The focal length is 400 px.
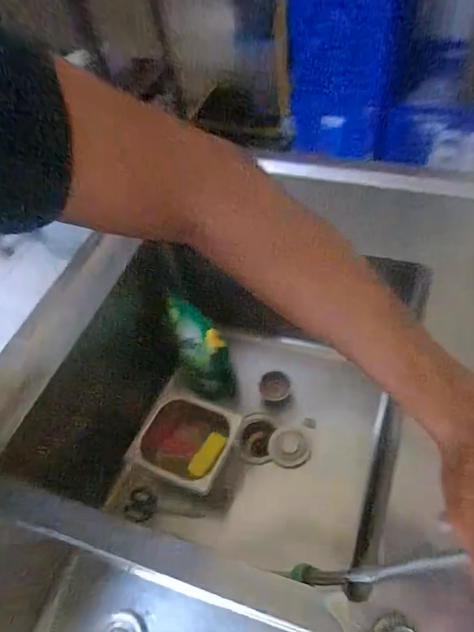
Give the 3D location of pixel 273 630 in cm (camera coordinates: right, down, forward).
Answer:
(6.2, 51.5, 57.4)

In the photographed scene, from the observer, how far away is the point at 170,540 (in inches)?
27.20

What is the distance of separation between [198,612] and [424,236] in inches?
32.11

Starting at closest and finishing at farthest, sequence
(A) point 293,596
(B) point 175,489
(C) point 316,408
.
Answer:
(A) point 293,596 < (B) point 175,489 < (C) point 316,408

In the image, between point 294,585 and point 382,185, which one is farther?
point 382,185

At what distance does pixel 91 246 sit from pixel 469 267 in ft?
2.298

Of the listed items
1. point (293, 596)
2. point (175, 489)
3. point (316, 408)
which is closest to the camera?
point (293, 596)

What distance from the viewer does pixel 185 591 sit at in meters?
0.636

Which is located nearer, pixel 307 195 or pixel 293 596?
pixel 293 596

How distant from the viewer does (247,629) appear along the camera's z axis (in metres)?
0.588

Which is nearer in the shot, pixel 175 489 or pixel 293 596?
pixel 293 596

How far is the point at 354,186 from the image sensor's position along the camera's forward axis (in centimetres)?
79.1

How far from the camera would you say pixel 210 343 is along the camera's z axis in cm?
75.4

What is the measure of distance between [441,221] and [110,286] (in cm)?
62.1

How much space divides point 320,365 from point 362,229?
0.943 feet

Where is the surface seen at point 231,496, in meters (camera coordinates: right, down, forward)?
(-0.006, 0.356, 0.740)

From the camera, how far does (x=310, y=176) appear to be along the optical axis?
2.639ft

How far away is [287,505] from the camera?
0.880 metres

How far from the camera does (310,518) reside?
85.0 cm

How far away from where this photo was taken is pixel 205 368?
0.784 metres

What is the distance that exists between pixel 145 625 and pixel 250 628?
0.604 feet

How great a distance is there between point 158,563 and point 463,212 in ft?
2.781

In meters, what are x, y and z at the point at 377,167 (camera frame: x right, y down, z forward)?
(0.268, -0.268, 0.775)
